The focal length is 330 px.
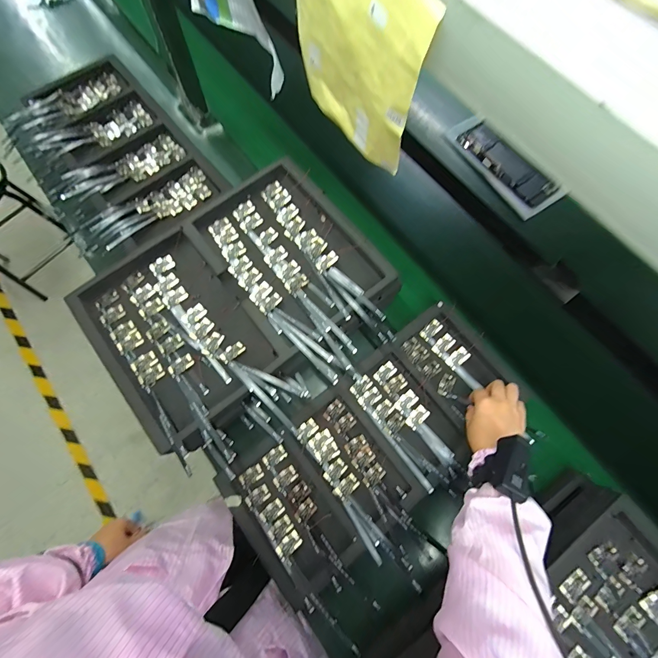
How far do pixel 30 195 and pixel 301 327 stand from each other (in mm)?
1297

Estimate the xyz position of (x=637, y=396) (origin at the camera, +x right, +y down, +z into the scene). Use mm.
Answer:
(565, 124, 605)

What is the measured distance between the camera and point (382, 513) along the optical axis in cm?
50.3

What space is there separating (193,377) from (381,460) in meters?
0.32

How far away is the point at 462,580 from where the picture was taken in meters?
0.32

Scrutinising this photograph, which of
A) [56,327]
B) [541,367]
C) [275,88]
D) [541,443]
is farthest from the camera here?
[56,327]

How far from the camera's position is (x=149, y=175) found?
2.202 feet

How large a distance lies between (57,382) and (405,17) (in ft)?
5.24

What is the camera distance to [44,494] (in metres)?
1.20

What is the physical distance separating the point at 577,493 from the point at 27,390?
5.776 feet

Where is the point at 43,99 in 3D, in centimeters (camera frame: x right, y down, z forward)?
(-61.1, -49.2, 70.8)

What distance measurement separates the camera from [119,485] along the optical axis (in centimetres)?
121.5

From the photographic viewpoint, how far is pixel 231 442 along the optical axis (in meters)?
0.52

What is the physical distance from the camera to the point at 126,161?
26.70 inches

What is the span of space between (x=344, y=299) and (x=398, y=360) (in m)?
0.15

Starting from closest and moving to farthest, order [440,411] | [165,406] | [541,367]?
[165,406] → [440,411] → [541,367]

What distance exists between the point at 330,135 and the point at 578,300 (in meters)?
0.66

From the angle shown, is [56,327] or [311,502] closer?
[311,502]

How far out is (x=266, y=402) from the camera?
46.4 cm

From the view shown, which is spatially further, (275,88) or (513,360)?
(513,360)

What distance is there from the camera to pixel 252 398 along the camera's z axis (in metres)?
0.50

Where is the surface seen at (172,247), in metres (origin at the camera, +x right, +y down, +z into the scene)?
(-0.265, -0.138, 0.558)

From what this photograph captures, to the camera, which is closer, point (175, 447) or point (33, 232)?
point (175, 447)
